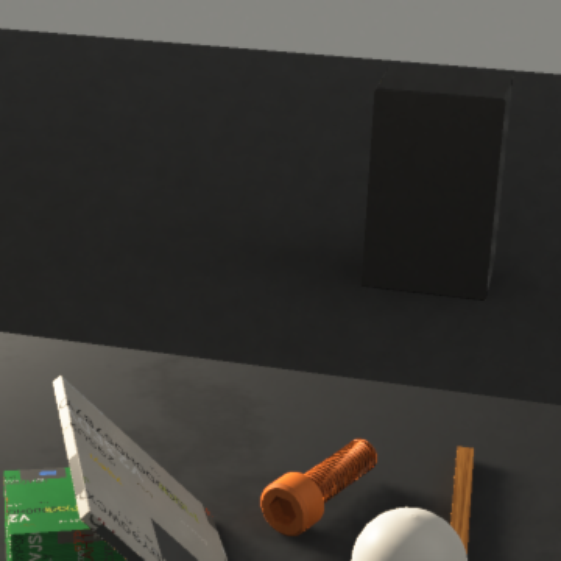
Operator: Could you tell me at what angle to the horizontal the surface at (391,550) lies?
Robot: Approximately 48°
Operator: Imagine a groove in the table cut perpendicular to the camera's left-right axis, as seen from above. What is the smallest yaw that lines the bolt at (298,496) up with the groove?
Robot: Approximately 33°
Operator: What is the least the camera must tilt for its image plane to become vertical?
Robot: Approximately 22°
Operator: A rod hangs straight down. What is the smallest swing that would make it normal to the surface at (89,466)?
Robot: Approximately 47°
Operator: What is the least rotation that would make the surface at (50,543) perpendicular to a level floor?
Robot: Approximately 0°
